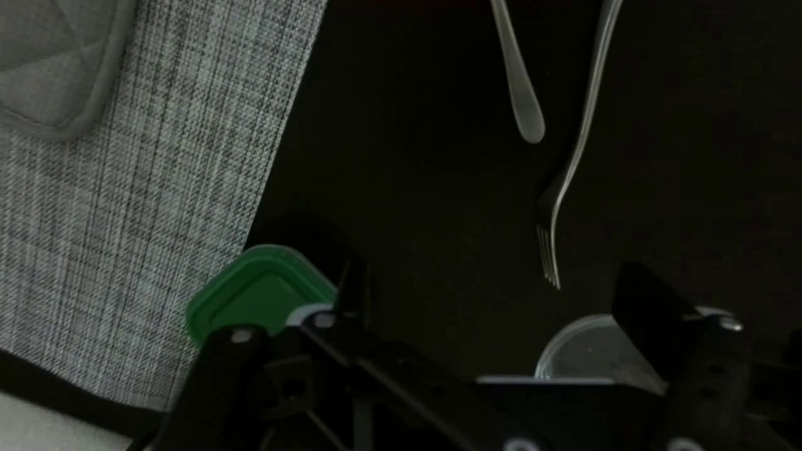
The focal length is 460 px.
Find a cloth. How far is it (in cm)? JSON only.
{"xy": [129, 201], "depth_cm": 28.1}
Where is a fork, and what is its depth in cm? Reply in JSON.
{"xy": [547, 205], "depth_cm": 26.6}
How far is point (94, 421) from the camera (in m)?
0.348
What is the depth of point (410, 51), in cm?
24.1
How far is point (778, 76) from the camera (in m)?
0.233
